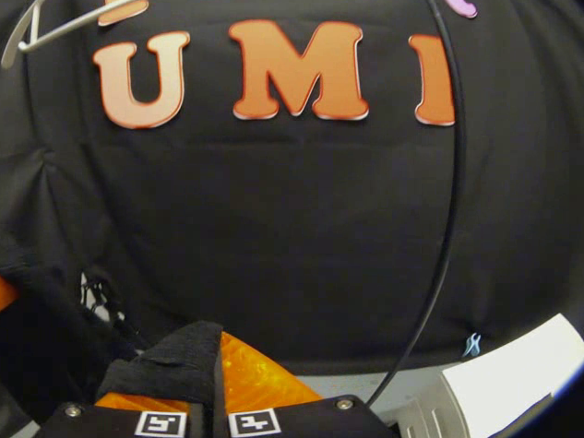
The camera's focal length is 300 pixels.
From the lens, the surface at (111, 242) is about 34.8 inches away.
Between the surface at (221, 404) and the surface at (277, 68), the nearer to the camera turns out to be the surface at (221, 404).
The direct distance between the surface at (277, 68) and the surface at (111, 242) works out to 33.2 inches.
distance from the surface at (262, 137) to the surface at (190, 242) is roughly 16.7 inches
